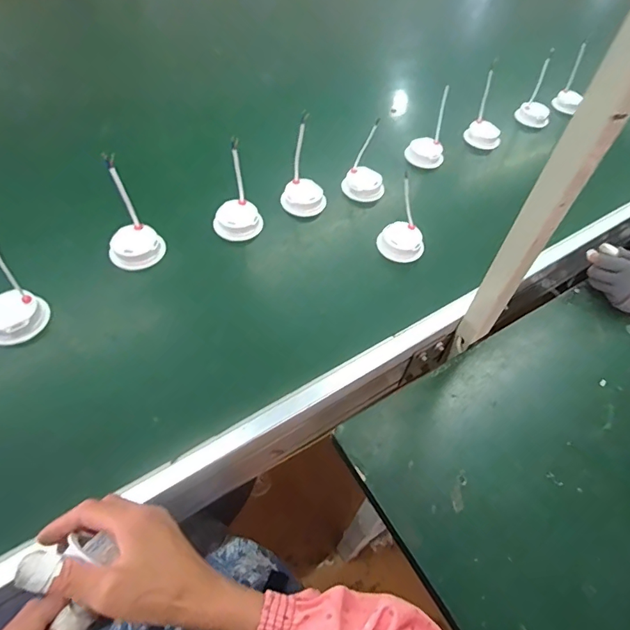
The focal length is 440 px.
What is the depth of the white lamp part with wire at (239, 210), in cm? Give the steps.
Opposite edges: (232, 138), (261, 231)
Actual span: about 14.1 cm
Apparent span = sqrt((261 - 232)^2 + (231 - 138)^2) = 97 px
Distance from the camera = focal length * actual span / apparent span = 440 * 14.1 / 97 = 64.0 cm
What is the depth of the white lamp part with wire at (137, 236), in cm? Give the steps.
Opposite edges: (102, 154), (163, 256)
Actual span: about 16.0 cm
Apparent span = sqrt((163 - 102)^2 + (256 - 154)^2) = 119 px
Distance from the camera = focal length * actual span / apparent span = 440 * 16.0 / 119 = 59.2 cm
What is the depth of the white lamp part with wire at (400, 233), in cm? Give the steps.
Opposite edges: (405, 174), (423, 252)
Actual span: about 12.0 cm
Apparent span = sqrt((423 - 405)^2 + (252 - 174)^2) = 80 px
Distance from the camera = focal length * actual span / apparent span = 440 * 12.0 / 80 = 66.0 cm
